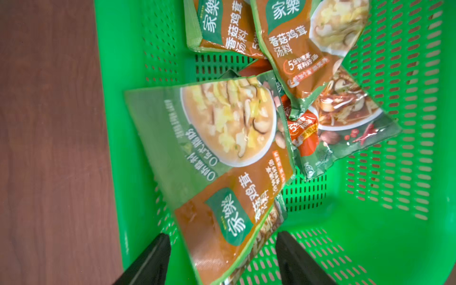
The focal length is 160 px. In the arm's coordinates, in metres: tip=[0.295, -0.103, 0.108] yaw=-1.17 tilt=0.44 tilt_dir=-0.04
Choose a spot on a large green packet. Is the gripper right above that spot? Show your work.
Large green packet: pixel (217, 149)
Where the gripper would land: (209, 184)
Gap right in the image ≈ -0.002 m
Gap up in the image ≈ 0.047 m
Image right, in the arm's axes = (cos(yaw), sin(yaw)) = (cos(-1.17), sin(-1.17)) = (0.390, -0.921)
Image up, in the arm's axes = (-sin(yaw), cos(yaw)) = (0.921, 0.390)
Move = gap right * image right + gap up * image up = -0.002 * (0.390, -0.921) + 0.047 * (0.921, 0.390) = (0.043, 0.020) m
New position = tip + move = (0.295, -0.103) + (0.043, 0.020) = (0.338, -0.083) m
Distance to move = sqrt(0.043^2 + 0.020^2) = 0.047 m
Lined up (within 0.02 m)? 0.047 >= 0.02, so no
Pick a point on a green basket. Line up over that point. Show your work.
Green basket: pixel (371, 220)
Where the gripper would land: (209, 184)
Gap right in the image ≈ 0.180 m
Gap up in the image ≈ -0.036 m
Image right, in the arm's axes = (cos(yaw), sin(yaw)) = (cos(-1.17), sin(-1.17)) = (0.390, -0.921)
Image up, in the arm's axes = (-sin(yaw), cos(yaw)) = (0.921, 0.390)
Move = gap right * image right + gap up * image up = 0.180 * (0.390, -0.921) + (-0.036) * (0.921, 0.390) = (0.037, -0.180) m
New position = tip + move = (0.295, -0.103) + (0.037, -0.180) = (0.332, -0.283) m
Distance to move = sqrt(0.037^2 + (-0.180)^2) = 0.184 m
Lined up to begin with (within 0.02 m)? 0.184 >= 0.02, so no
